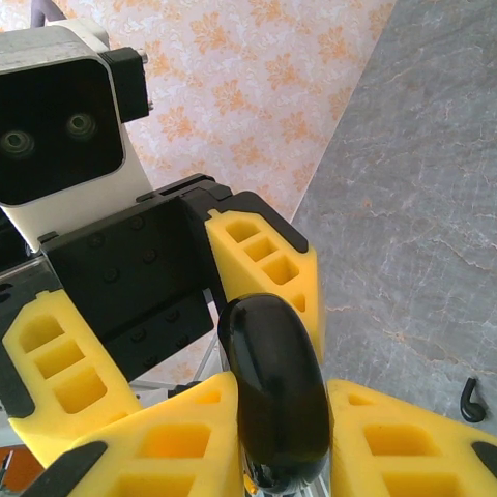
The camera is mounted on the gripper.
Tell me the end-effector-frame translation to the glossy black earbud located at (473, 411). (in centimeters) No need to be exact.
14 centimeters right; 17 centimeters down; 15 centimeters forward
